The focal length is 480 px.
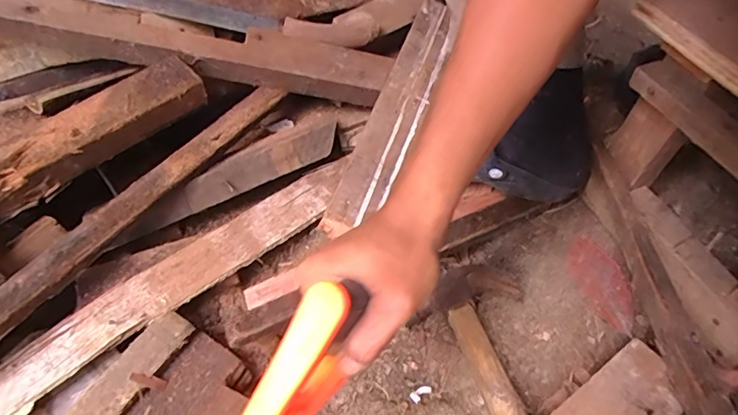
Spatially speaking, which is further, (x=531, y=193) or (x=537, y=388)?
(x=531, y=193)

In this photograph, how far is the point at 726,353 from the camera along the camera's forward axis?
48.5 centimetres

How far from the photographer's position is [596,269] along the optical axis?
557 millimetres

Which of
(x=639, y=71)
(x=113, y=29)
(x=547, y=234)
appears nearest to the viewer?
(x=639, y=71)

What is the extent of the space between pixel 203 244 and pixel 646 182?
1.639 ft

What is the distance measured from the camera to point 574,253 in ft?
1.87

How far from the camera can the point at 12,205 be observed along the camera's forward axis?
462 mm

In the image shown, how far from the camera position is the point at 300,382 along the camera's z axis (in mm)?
256

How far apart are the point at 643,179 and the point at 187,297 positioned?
51.4 cm

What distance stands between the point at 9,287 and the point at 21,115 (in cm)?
20.9

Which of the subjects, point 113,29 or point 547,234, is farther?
point 547,234

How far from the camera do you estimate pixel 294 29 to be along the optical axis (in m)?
0.63

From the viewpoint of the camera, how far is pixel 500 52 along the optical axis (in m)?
0.33

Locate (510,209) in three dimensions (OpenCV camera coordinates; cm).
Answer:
(16.6, 0.2, 58.2)

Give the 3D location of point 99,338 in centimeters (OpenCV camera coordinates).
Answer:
(-25.6, 12.3, 45.4)

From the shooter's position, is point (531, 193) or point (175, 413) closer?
point (175, 413)

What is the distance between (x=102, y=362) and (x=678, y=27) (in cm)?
60.1

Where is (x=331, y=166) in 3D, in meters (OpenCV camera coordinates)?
(-0.049, -0.053, 0.613)

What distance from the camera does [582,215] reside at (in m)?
0.61

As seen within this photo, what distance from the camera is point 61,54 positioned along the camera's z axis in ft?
1.82

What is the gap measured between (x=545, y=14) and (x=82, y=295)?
491 mm

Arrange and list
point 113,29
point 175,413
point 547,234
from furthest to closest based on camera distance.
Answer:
point 547,234 → point 113,29 → point 175,413

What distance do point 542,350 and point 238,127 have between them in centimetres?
41.6
